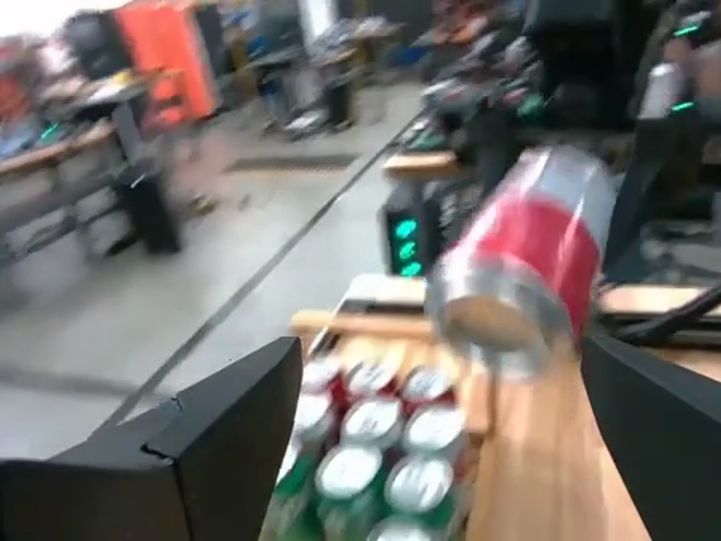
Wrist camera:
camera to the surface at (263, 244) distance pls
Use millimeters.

Around 3518mm.

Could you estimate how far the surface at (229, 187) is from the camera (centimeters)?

Roughly 479cm.

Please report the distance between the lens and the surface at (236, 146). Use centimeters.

I'd say 602cm.

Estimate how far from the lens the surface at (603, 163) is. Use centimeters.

Around 26cm.

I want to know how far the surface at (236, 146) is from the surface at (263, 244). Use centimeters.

That's roughly 294cm.

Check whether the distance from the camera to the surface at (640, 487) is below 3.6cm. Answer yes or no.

No.

